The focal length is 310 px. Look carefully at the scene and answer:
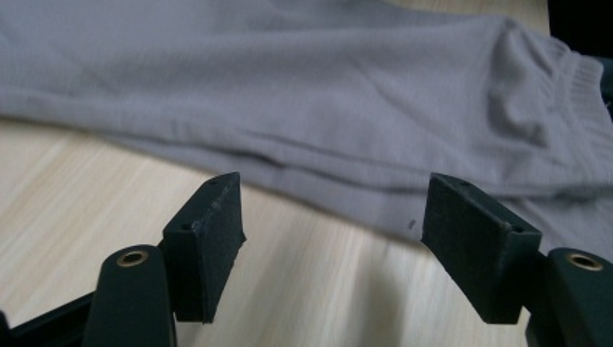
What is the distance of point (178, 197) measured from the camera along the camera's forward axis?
0.443ft

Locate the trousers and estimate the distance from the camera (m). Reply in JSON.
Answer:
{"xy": [326, 94], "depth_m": 0.170}

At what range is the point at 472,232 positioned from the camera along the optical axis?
7.4cm

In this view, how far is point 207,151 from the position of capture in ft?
0.49

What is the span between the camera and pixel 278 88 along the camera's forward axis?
0.17 metres

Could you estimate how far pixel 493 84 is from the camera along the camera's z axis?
180 millimetres

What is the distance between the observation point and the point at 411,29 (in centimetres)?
18.8

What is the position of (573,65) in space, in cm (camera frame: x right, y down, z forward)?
(16.3, -6.6, 19.1)

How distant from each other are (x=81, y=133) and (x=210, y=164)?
6.6 centimetres

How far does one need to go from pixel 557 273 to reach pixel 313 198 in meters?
0.09

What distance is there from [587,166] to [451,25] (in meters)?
0.11

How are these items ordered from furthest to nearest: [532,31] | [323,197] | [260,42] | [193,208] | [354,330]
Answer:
[532,31], [260,42], [323,197], [354,330], [193,208]

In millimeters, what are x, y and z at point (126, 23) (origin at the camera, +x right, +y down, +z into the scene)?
(-111, -93, 192)

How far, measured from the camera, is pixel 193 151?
0.15 metres

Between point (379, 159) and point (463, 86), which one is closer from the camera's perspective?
point (379, 159)

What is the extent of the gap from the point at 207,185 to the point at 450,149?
0.12 meters

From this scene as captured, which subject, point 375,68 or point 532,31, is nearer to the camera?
point 375,68

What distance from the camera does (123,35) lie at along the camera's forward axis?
0.605 ft
